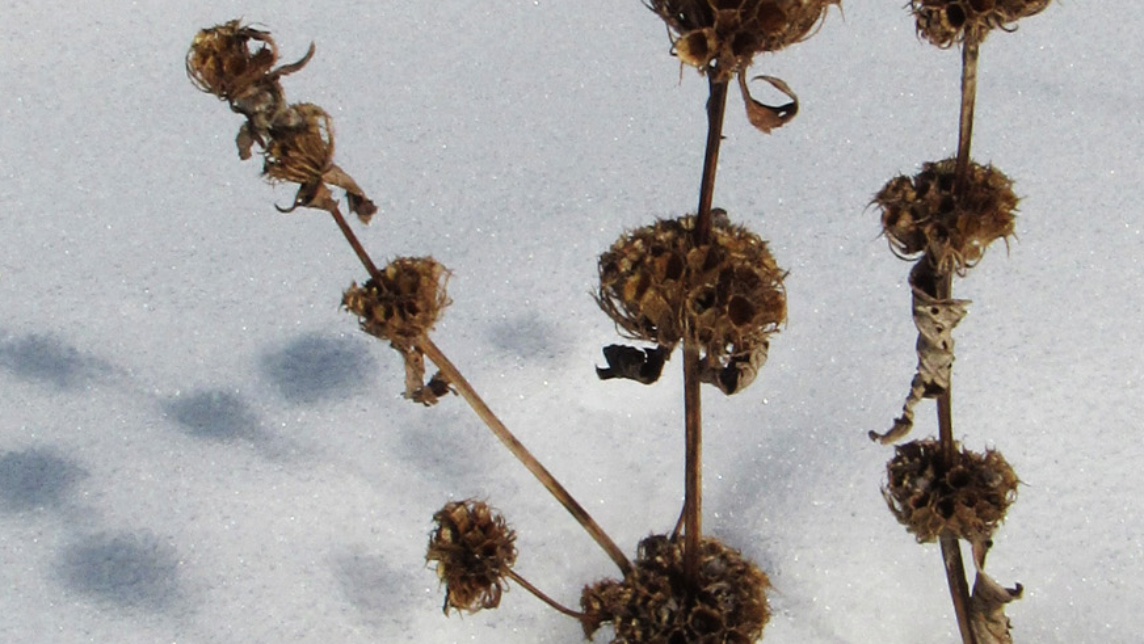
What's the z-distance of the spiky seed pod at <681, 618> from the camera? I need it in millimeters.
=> approx. 536 millimetres
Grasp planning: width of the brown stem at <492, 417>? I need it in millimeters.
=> approx. 3 millimetres
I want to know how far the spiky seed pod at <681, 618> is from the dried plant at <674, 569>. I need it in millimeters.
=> approx. 13 millimetres
